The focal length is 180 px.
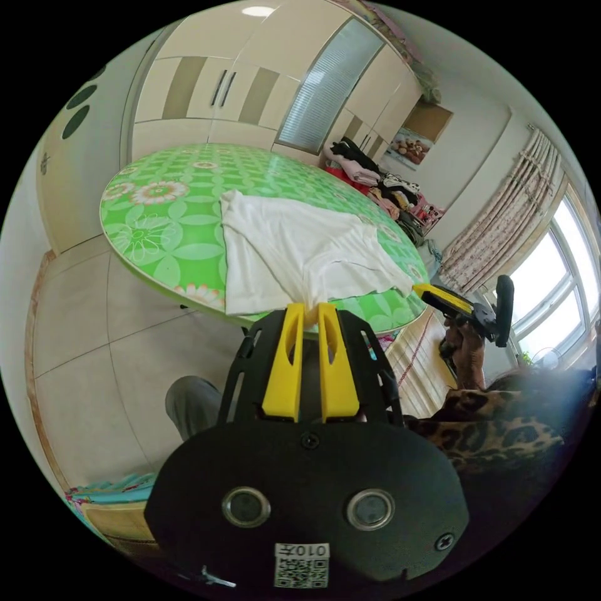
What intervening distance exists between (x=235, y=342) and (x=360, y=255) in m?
0.92

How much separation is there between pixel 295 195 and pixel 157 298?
1.10 meters

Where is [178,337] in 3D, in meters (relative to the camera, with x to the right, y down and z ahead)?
(-0.733, 0.184, 0.886)

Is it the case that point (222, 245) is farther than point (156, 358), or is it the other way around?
point (156, 358)

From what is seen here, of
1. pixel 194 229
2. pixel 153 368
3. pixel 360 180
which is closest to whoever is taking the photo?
pixel 194 229

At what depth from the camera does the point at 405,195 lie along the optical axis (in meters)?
1.40

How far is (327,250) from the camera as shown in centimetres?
29.5

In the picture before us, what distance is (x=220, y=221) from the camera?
0.25 meters

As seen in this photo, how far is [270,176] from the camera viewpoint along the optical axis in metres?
0.46

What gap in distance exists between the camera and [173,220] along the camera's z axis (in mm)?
209

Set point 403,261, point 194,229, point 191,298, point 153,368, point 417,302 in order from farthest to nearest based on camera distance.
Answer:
point 153,368, point 403,261, point 417,302, point 194,229, point 191,298

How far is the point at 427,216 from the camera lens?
5.166 ft

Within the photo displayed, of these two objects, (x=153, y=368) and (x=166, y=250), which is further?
(x=153, y=368)

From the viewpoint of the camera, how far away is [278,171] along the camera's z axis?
1.719 feet

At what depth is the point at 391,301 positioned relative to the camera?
0.31 metres

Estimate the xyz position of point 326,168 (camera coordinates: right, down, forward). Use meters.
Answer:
(0.221, -1.255, 1.303)

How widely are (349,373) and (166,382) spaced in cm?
106.2

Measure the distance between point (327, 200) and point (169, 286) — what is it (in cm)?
52.7

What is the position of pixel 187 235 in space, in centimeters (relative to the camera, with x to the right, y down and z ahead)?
(-16.1, -10.0, 20.4)

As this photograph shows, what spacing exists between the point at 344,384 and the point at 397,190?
6.693 feet

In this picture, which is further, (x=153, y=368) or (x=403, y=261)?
(x=153, y=368)

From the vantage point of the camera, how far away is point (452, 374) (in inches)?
32.37

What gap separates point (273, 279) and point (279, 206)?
210mm
